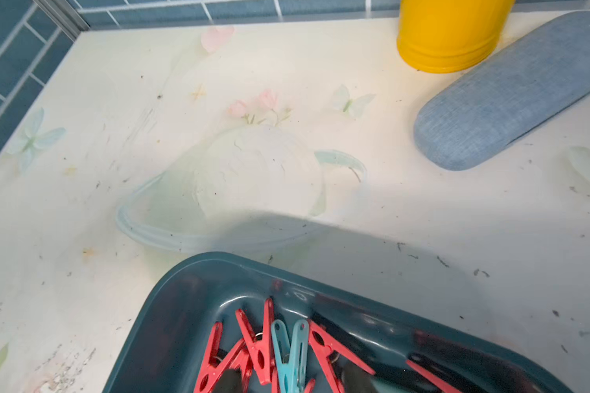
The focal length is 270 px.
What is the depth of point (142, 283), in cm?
27.1
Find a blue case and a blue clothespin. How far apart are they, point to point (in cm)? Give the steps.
Blue case: pixel (579, 50), depth ≈ 19.3 cm
Blue clothespin: pixel (291, 351), depth ≈ 19.2 cm
Offset in the image plane ≈ 29.3 cm
Depth offset = 19.3 − 19.2 = 0.1 cm
Straight-line distance = √(offset in the image plane² + depth offset²) = √(29.3² + 0.1²) = 29.3 cm
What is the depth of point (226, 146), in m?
0.305
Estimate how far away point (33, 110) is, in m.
0.461
